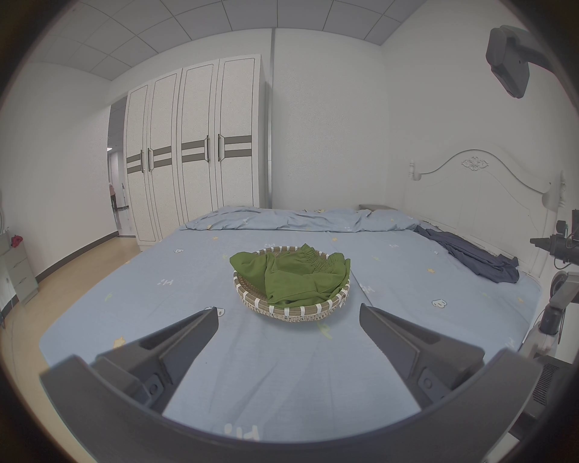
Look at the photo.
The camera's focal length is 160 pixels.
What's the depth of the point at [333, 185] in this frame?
1.86 meters
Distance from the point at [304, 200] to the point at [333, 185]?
0.41 meters
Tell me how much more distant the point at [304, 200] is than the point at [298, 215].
0.92 meters
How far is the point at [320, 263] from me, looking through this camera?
0.42 meters
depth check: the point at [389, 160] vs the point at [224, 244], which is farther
the point at [389, 160]
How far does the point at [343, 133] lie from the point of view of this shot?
1.64 meters
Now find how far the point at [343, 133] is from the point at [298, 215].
1.40 meters
